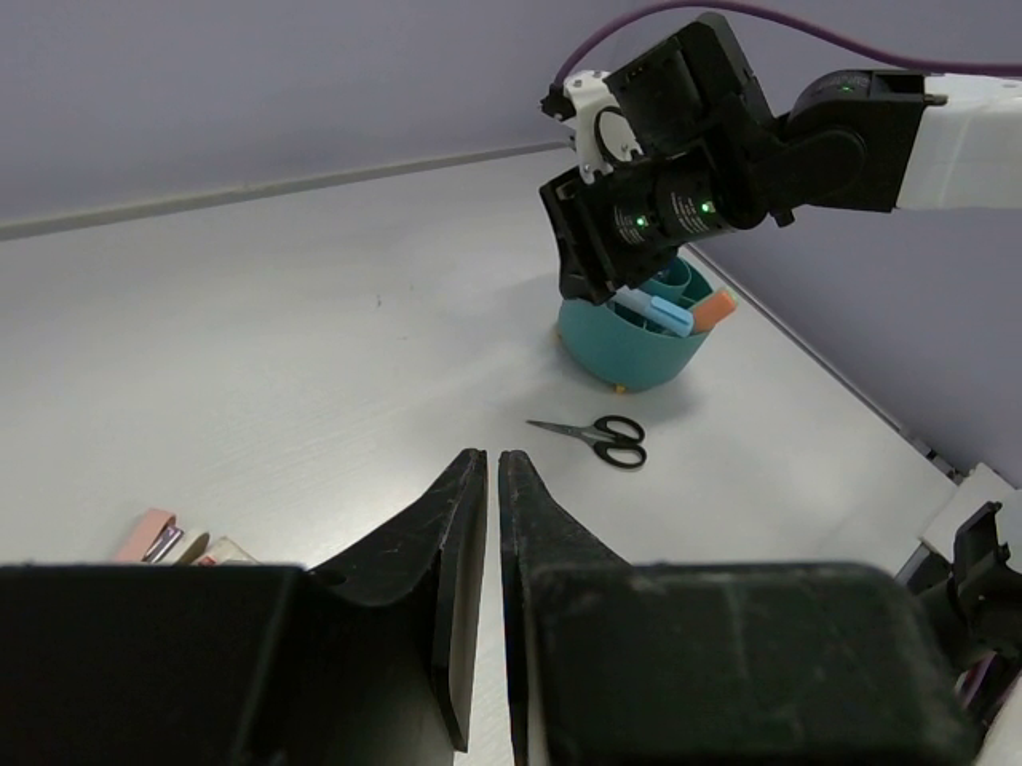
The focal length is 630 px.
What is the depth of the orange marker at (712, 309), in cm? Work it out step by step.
Actual span ≈ 4.1 cm
Edges: (694, 322), (732, 297)
Span in the image = √((732 - 694)² + (322 - 297)²) = 45 px
Distance = focal length × actual span / span in the image = 630 × 4.1 / 45 = 57.4 cm
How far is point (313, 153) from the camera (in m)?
0.731
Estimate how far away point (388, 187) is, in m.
0.755
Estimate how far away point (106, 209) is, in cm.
60.8
